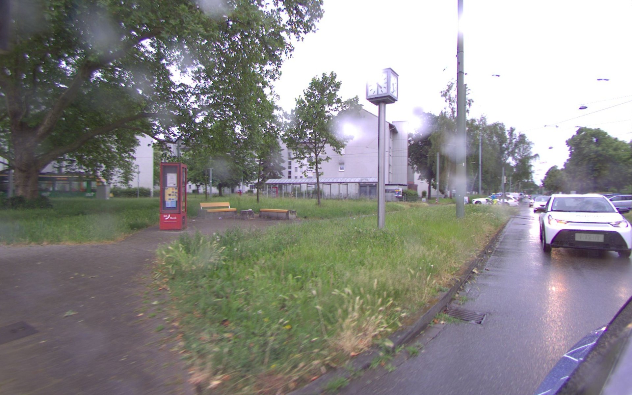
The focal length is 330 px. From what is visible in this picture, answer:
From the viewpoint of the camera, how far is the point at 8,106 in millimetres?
14043

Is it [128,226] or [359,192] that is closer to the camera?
[128,226]

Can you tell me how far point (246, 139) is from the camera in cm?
1738

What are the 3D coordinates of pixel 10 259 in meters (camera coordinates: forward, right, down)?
(6.64, -6.13, 1.28)

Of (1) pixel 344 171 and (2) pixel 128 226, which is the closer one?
(2) pixel 128 226

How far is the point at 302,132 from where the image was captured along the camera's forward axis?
2219 cm

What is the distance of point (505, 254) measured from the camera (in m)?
8.11

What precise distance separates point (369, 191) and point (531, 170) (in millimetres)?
46041

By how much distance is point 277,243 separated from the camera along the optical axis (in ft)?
24.3

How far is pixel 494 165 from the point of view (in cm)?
6590

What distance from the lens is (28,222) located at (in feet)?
32.5

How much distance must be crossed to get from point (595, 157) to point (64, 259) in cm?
7194

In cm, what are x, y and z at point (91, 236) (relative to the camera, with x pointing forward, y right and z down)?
(849, -574, 107)

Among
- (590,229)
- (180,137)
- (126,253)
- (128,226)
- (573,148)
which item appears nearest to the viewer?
(126,253)

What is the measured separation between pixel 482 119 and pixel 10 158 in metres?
70.2

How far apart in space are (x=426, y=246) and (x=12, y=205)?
658 inches

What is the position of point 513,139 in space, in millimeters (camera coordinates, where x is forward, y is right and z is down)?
(68266, 42121, -10889)

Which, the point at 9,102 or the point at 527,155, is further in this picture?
the point at 527,155

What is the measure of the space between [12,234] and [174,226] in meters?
4.01

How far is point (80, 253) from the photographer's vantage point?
7132mm

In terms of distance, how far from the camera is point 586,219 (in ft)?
25.6

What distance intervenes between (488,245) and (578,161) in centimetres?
6889

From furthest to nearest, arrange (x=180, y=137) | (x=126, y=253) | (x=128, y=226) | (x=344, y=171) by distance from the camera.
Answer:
(x=344, y=171)
(x=180, y=137)
(x=128, y=226)
(x=126, y=253)
